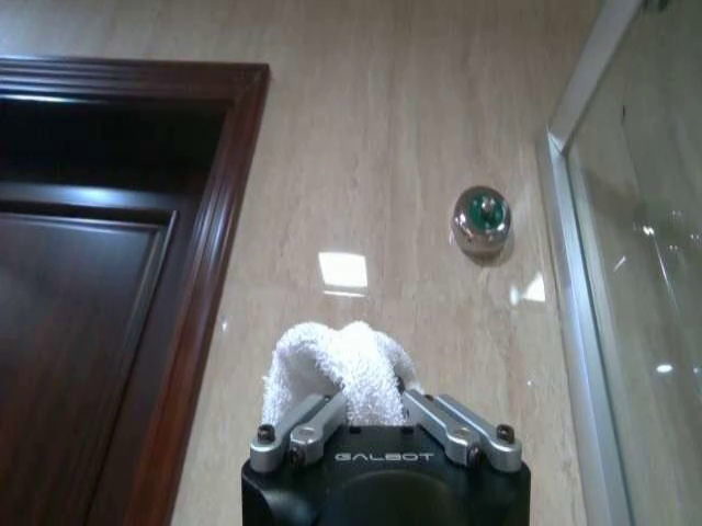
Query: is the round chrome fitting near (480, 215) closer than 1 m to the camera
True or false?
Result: True.
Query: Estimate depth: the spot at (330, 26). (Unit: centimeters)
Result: Approx. 79.3 cm.
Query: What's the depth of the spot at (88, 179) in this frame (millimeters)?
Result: Approx. 778 mm.
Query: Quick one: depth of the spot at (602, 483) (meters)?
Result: Approx. 0.416 m.
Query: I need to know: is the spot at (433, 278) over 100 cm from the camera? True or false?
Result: False.
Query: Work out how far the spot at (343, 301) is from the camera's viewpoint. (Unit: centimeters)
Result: Approx. 53.7 cm.
